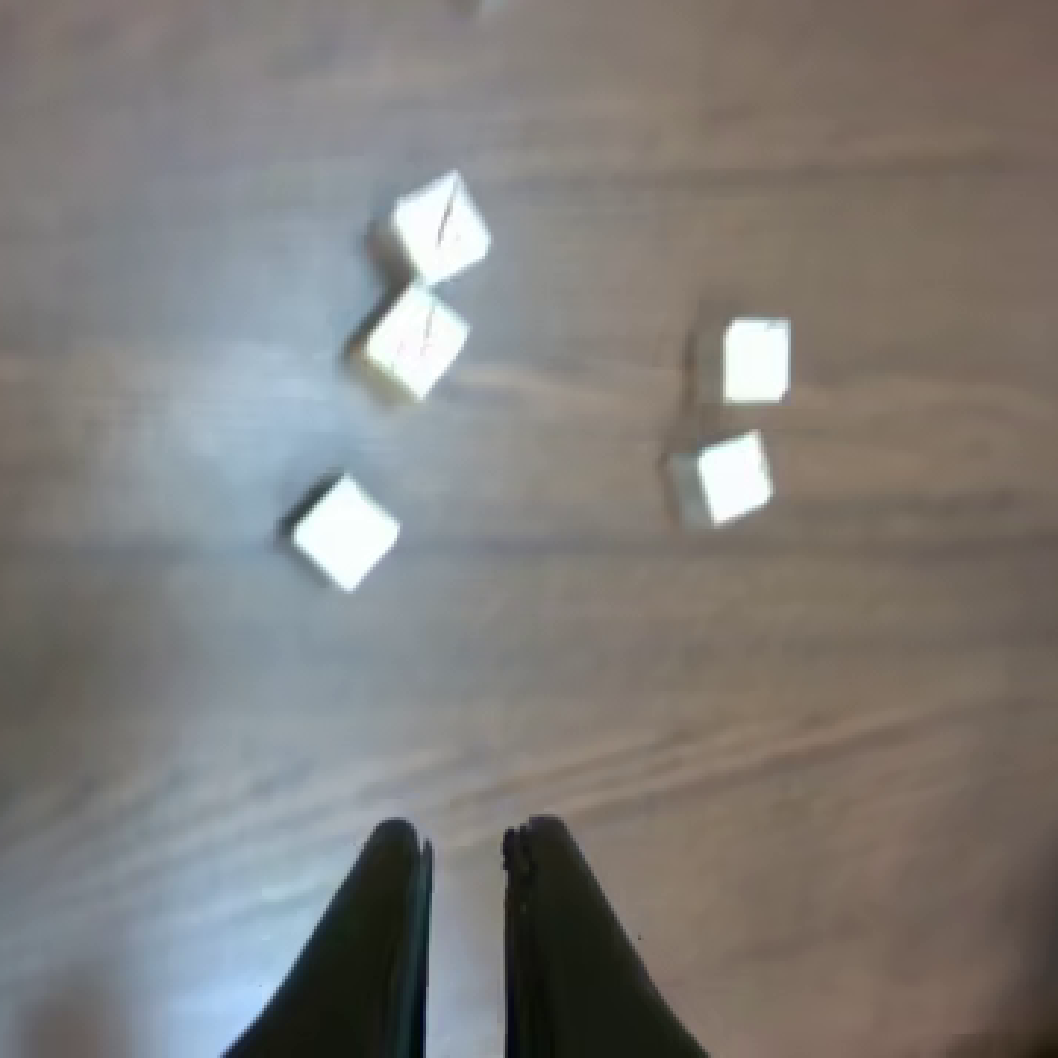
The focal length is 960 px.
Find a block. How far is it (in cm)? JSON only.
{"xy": [348, 527], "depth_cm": 35.5}
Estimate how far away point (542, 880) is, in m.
0.080
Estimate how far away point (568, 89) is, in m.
0.403
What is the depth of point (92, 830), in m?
0.363
